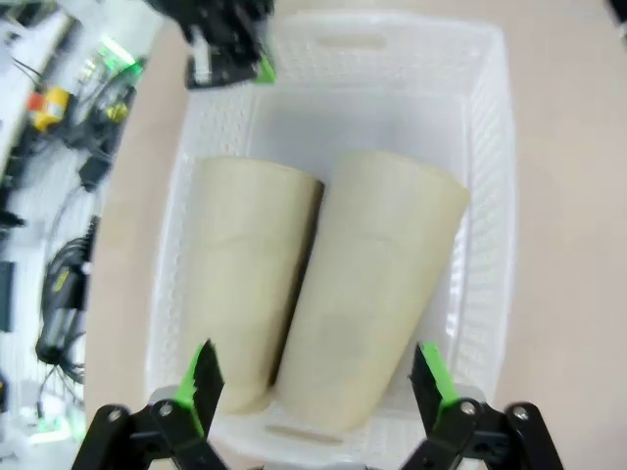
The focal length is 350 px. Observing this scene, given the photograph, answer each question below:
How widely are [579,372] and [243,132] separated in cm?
35.0

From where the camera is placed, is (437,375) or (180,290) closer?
(437,375)

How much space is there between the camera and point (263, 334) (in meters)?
0.206

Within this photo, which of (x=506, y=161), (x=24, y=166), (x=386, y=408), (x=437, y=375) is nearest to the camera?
(x=437, y=375)

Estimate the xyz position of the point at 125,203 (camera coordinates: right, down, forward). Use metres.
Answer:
(-0.195, -0.045, 0.327)

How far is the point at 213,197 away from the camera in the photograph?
0.638 ft

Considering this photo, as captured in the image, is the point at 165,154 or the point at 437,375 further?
the point at 165,154

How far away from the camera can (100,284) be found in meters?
0.315

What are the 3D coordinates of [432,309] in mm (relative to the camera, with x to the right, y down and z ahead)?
(85, 46, 248)

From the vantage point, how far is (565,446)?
20.1 centimetres

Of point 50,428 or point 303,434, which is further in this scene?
point 50,428

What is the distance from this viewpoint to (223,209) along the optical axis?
0.192 m

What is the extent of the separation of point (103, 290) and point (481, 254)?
1.137ft

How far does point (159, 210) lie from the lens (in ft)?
1.035

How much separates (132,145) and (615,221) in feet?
1.564

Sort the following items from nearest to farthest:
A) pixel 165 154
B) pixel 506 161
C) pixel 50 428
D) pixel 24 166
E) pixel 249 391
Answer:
pixel 506 161 < pixel 249 391 < pixel 165 154 < pixel 50 428 < pixel 24 166

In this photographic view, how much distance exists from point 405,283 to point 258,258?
0.266 ft

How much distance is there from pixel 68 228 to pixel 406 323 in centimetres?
60.7

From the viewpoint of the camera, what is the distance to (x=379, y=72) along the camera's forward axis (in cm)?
25.6

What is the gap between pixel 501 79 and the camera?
0.592 ft

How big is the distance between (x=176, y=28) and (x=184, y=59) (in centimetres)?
7.0

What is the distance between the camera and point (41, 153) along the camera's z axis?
59.6 cm

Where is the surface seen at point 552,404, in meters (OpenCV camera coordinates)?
(0.182, 0.121, 0.212)
